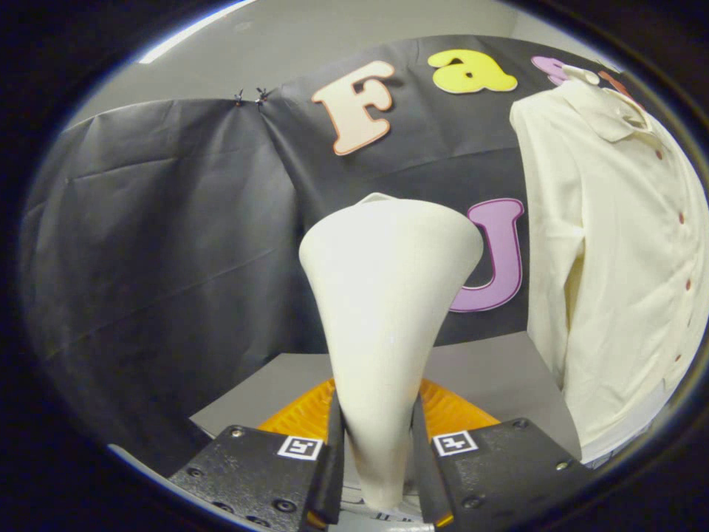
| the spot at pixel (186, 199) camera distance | 490 millimeters. |
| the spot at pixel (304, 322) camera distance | 618 millimeters. |
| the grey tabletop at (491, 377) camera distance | 234 millimeters. |
